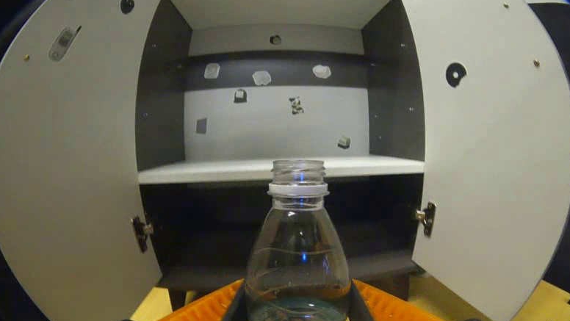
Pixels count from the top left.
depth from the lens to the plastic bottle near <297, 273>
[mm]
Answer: around 97 millimetres
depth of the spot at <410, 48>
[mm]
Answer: around 374 millimetres
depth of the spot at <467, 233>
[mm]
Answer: around 230 millimetres
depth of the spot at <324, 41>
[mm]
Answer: around 596 millimetres
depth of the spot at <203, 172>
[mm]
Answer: around 310 millimetres
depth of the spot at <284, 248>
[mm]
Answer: around 103 millimetres
